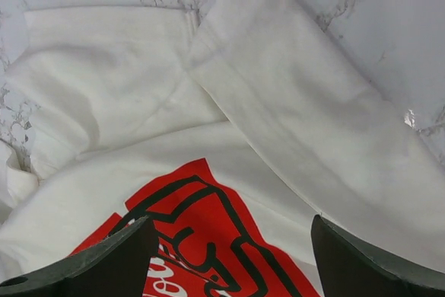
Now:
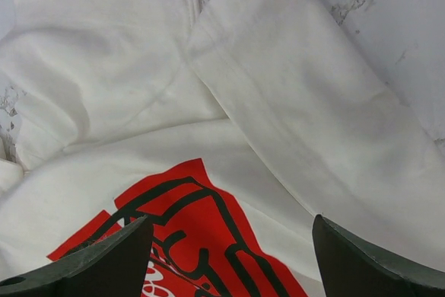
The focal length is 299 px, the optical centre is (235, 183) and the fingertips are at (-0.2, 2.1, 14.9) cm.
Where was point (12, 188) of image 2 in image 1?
[28, 197]
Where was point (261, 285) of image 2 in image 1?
[265, 273]
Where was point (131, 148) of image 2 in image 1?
[139, 152]
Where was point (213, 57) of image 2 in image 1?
[212, 66]
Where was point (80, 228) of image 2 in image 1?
[94, 231]
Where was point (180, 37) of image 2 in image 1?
[181, 49]
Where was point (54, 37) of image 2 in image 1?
[65, 55]
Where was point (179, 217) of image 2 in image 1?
[187, 214]
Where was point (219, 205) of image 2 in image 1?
[223, 201]
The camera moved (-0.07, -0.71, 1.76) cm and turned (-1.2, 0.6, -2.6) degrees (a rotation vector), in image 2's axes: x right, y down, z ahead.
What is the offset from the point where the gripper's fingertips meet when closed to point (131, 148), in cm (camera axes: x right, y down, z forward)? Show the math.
Same point in image 1: (139, 152)
Lens distortion: small
Without the rotation = (139, 152) rotated by (1.2, -0.6, 2.6) degrees = (137, 141)
Parallax in y = 141 - 148 = -7 px, too small to triangulate
Depth by eye ~ 22.3 cm
Right of the camera ~ -7.9 cm
Down from the camera ~ -2.7 cm
From the fingertips = (right, down, depth) - fingertips = (-7.9, -2.7, 22.3) - (-0.2, 2.1, 14.9) = (-7.7, -4.8, 7.4) cm
If I closed now, would that point be between the fingertips? no
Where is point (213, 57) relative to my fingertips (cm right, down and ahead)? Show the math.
Same point in image 1: (212, 66)
Lens distortion: small
Without the rotation = (212, 66) rotated by (1.2, -0.6, 2.6) degrees = (214, 58)
Parallax in x = 214 - 213 = 1 px, too small to triangulate
Depth by eye ~ 20.3 cm
Right of the camera = (x - centre x) * depth / focal length = (213 - 235) * 20.3 / 299 = -1.5 cm
Down from the camera = (y - centre y) * depth / focal length = (57 - 183) * 20.3 / 299 = -8.6 cm
From the fingertips = (right, down, depth) - fingertips = (-1.5, -8.6, 20.3) - (-0.2, 2.1, 14.9) = (-1.3, -10.7, 5.4) cm
If I closed now, would that point be between the fingertips? no
